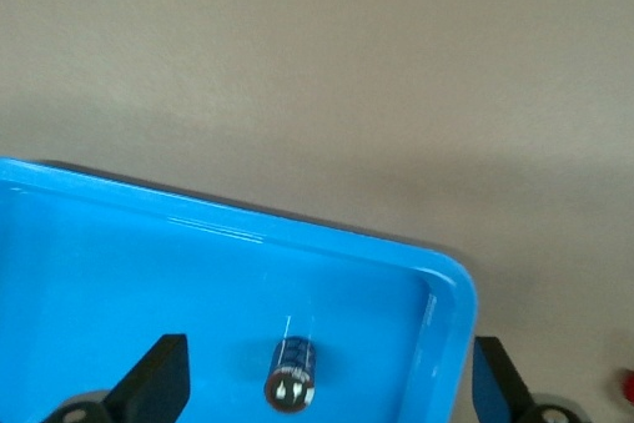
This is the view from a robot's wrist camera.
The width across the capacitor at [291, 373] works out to 1in.
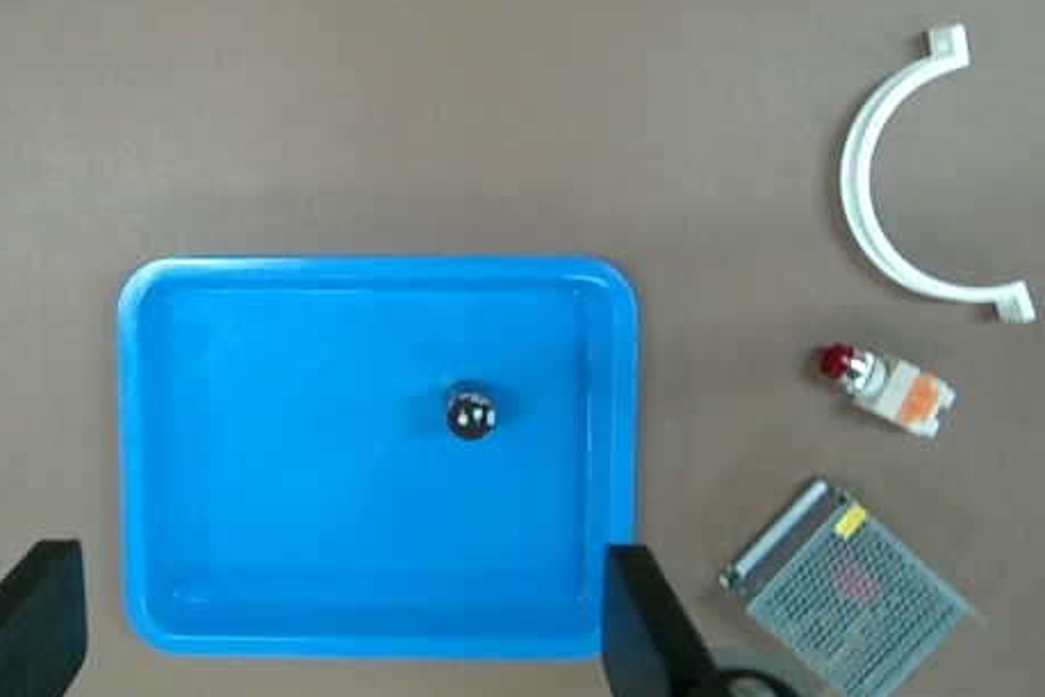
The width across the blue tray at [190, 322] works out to 13in.
